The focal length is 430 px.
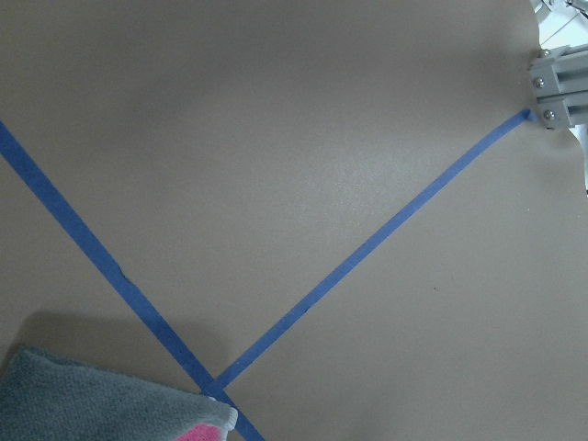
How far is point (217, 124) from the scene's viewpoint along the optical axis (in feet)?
0.890

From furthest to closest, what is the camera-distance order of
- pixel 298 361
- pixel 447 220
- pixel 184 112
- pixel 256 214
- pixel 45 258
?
pixel 447 220
pixel 298 361
pixel 256 214
pixel 184 112
pixel 45 258

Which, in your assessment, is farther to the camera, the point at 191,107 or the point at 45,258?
the point at 191,107

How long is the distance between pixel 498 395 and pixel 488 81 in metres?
0.296

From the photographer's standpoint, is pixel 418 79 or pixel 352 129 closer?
pixel 352 129

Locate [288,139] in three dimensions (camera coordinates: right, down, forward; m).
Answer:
(-0.004, -0.057, 0.294)

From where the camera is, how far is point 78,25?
0.762ft

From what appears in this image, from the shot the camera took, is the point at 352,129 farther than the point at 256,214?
Yes

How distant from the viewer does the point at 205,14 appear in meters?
0.261

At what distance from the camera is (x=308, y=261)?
12.18 inches

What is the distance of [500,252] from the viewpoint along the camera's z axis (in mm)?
396

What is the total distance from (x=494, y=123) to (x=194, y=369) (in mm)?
320

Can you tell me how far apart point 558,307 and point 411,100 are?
0.916 ft

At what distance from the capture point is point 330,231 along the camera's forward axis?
0.315 meters

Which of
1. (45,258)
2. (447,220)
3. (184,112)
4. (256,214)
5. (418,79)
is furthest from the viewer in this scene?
(447,220)

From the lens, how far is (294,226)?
302 mm

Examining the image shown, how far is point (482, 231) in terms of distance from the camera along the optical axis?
0.384 metres

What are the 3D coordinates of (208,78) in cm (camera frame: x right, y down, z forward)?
(-5.4, -9.0, 26.6)

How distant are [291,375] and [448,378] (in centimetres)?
16.0

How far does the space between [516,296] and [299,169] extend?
0.861ft

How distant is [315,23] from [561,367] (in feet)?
1.408

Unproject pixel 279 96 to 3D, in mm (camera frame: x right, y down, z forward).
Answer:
(-10, -85, 288)

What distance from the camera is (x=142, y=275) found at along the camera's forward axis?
0.852 ft
